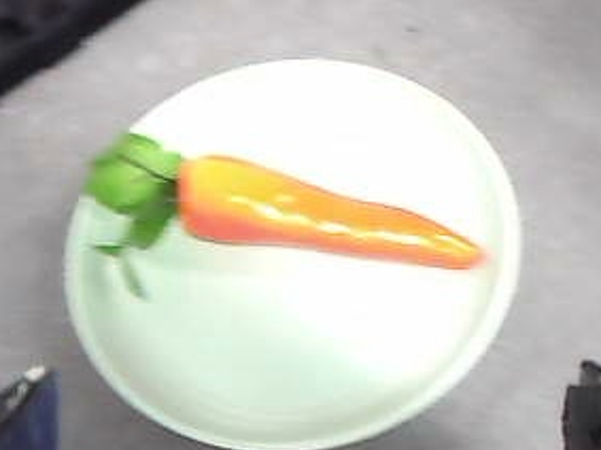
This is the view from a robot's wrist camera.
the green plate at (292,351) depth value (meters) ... 0.431
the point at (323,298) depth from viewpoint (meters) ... 0.444
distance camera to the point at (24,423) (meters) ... 0.116
